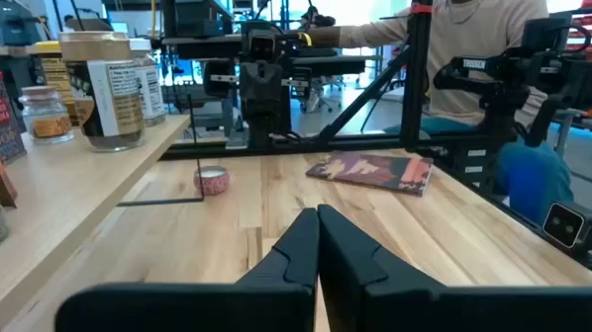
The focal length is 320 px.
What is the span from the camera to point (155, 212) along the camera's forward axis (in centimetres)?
51.7

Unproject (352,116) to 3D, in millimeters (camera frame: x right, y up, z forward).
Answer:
(146, 128, 826)

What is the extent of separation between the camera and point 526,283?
13.11 inches

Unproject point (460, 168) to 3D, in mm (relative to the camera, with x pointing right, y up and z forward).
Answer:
(477, -7, 933)

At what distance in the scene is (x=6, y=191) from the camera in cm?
20.5

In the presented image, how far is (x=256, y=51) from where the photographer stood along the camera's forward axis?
58.8 centimetres

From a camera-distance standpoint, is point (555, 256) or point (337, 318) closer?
point (337, 318)

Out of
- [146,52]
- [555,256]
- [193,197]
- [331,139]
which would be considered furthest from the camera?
[331,139]

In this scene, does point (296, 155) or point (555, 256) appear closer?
point (555, 256)

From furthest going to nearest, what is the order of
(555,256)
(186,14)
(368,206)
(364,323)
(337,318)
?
(186,14) → (368,206) → (555,256) → (337,318) → (364,323)

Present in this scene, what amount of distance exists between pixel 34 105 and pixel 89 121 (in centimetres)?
8.0

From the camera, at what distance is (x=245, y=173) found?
2.196ft

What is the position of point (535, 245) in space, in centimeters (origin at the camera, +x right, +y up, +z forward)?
(29.1, -9.7, 39.1)

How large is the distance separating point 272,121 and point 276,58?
0.18m

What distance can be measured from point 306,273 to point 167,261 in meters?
0.38

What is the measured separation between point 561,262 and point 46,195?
0.50 meters

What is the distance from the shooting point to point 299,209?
517 mm

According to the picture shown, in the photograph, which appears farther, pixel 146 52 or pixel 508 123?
pixel 508 123

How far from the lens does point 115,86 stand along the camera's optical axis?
31.8 centimetres

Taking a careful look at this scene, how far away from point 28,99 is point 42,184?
154 millimetres

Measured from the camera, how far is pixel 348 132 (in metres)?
0.92

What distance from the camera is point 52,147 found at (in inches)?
12.97

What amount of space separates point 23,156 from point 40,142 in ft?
0.12
